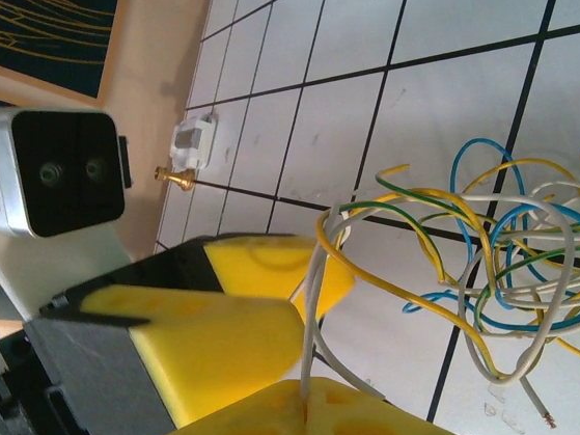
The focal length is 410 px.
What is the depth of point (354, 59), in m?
0.301
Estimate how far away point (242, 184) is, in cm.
41.7
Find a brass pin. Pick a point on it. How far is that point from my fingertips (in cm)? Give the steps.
Where the fingertips would meet: pixel (304, 402), depth ≈ 9.3 cm
Brass pin: pixel (184, 179), depth ≈ 52.0 cm
Ahead = object depth - fingertip depth = 52.0 - 9.3 = 42.7 cm
Right of the fingertips ≈ -14.3 cm
Down from the fingertips ≈ -12.6 cm
Distance = √(ahead² + right² + down²) = √(42.7² + (-14.3)² + (-12.6)²) = 46.8 cm
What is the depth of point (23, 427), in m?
0.121
